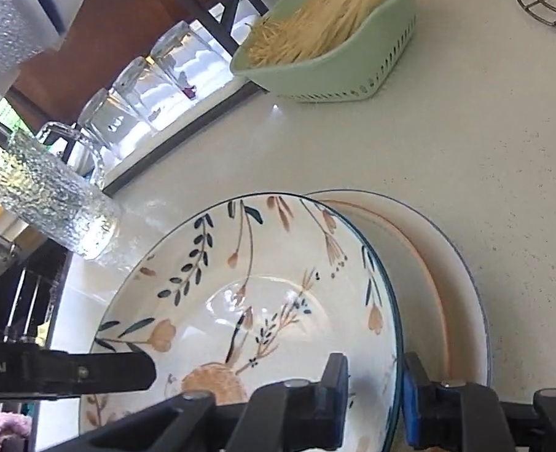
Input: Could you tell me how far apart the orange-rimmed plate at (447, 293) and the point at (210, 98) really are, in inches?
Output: About 14.1 in.
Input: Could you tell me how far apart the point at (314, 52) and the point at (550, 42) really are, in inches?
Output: About 6.5 in.
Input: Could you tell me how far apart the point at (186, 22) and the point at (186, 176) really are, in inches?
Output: About 6.8 in.
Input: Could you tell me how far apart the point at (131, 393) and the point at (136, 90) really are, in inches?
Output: About 15.1 in.
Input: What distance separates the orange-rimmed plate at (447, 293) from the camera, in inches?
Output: I'd say 6.1 in.
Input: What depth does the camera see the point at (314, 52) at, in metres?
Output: It's 0.311 m away.
